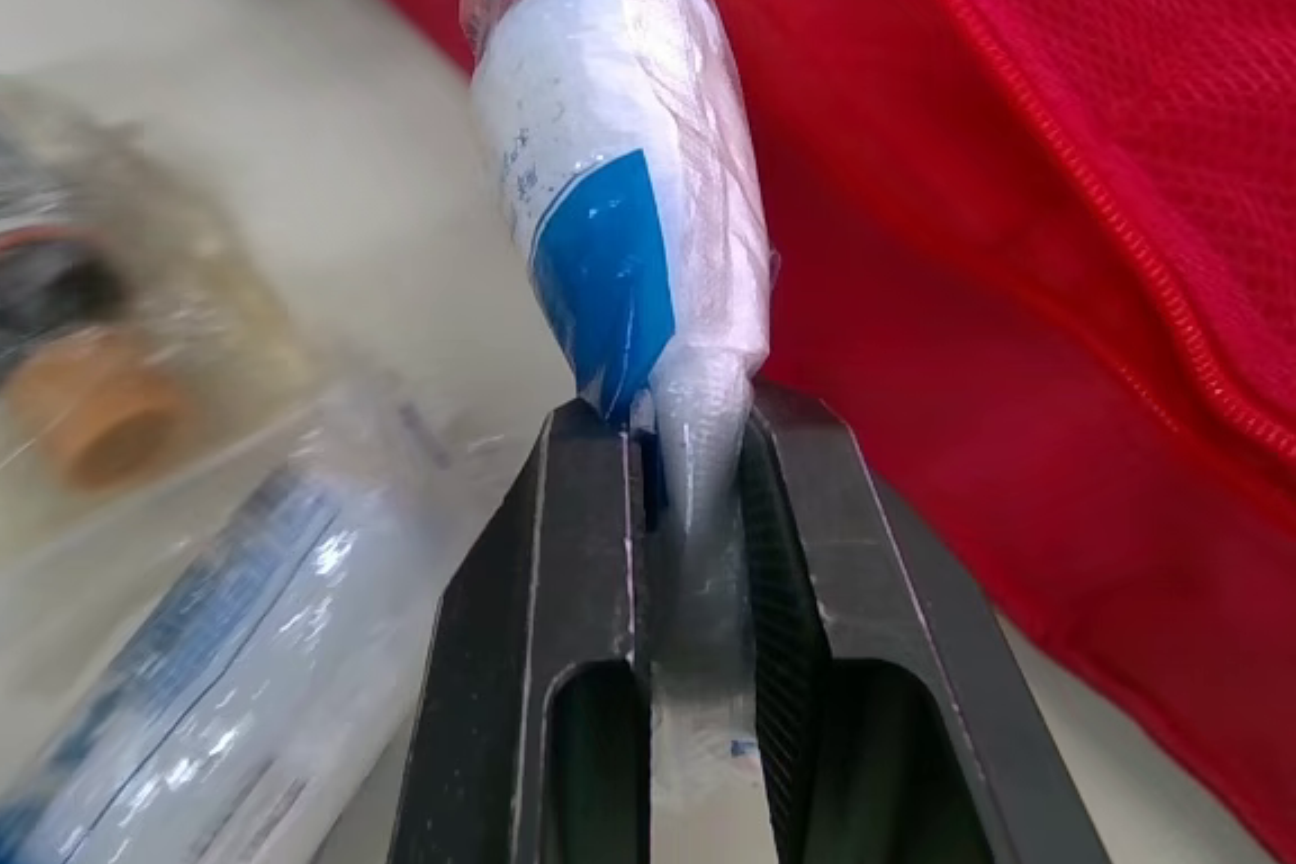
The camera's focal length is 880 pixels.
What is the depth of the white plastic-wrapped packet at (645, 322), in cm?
8.7
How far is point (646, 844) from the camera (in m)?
0.06
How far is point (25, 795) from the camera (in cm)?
9.5
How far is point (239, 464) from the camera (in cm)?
13.1
